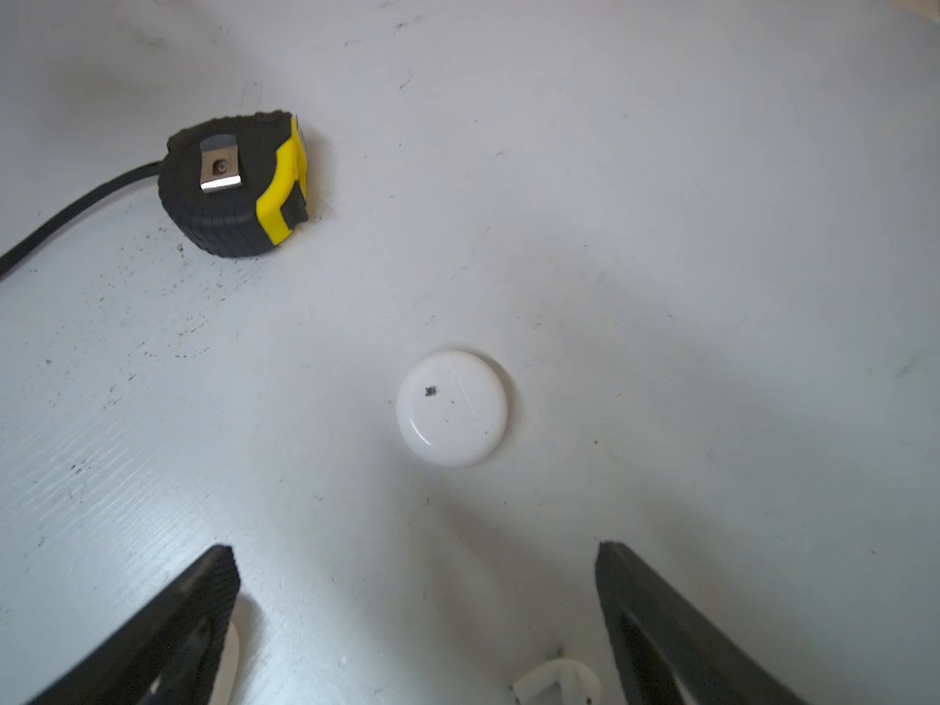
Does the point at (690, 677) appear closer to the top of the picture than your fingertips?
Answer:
No.
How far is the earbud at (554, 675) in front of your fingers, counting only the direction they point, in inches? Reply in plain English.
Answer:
0.8 inches ahead.
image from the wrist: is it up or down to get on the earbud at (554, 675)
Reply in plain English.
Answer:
Direction: down.
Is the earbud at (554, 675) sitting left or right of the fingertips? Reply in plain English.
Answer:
My answer: right.
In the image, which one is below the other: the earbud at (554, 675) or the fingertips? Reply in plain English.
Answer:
The earbud at (554, 675) appears below the fingertips in the image.
